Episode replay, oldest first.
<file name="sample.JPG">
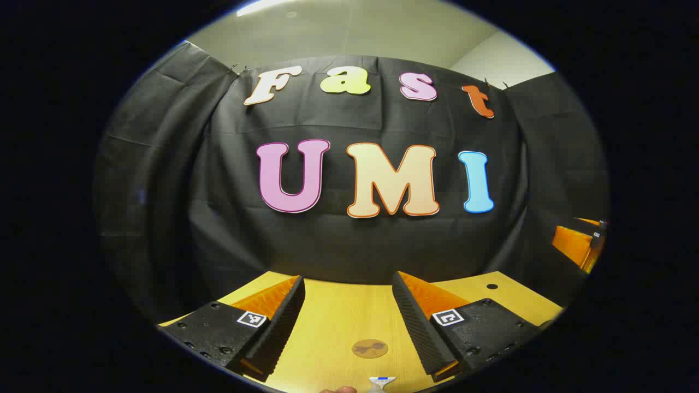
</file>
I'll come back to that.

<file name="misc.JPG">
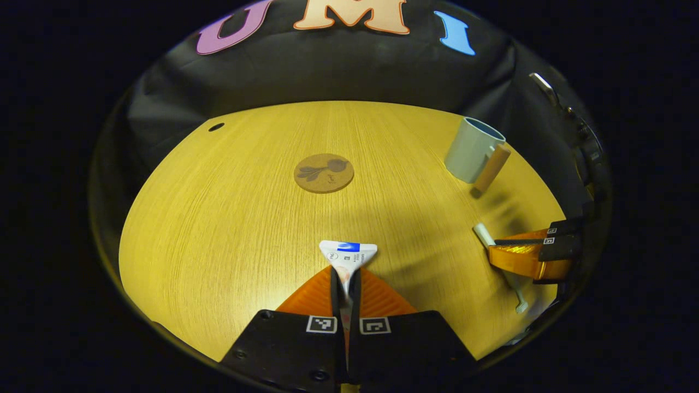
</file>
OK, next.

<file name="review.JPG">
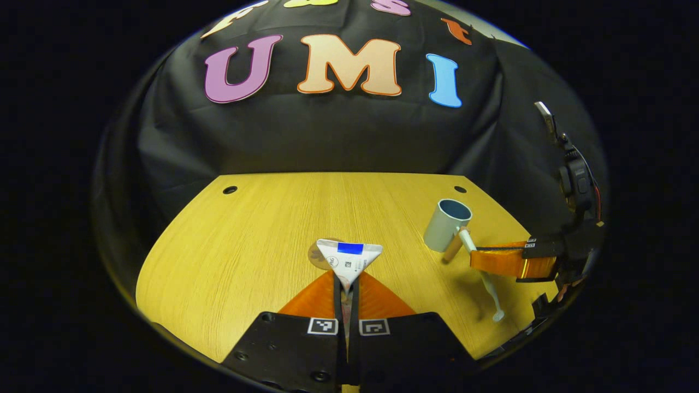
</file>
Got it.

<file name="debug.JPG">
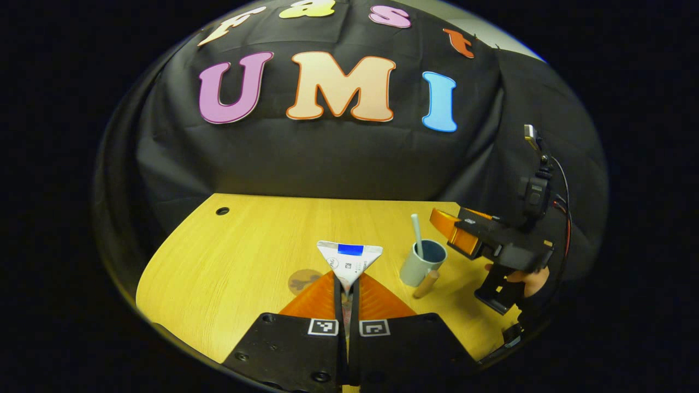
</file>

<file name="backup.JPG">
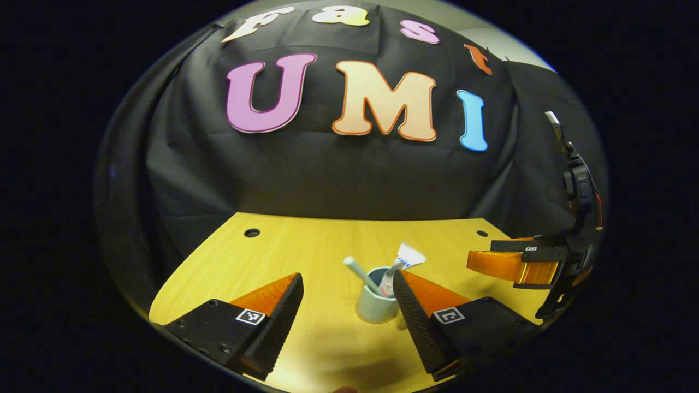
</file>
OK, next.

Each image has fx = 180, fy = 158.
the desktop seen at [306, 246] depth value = 460 millimetres.
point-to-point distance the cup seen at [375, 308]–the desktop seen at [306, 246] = 295 millimetres.
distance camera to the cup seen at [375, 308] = 215 millimetres.
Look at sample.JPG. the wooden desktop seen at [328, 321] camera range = 379 millimetres.
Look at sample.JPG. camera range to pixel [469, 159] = 579 millimetres.
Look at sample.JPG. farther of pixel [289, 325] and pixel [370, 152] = Pixel [370, 152].
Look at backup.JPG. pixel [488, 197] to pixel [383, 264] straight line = 648 millimetres.
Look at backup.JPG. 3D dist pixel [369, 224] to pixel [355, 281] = 284 millimetres.
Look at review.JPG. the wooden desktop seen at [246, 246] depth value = 313 millimetres.
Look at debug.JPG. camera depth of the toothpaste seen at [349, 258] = 134 millimetres.
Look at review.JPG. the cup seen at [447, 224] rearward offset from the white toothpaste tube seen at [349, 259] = 152 millimetres.
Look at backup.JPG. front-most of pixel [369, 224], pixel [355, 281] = Pixel [355, 281].
